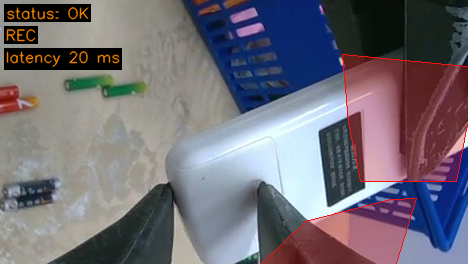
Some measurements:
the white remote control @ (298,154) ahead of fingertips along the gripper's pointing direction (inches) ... 0.3
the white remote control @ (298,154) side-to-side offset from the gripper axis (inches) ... right: 1.1
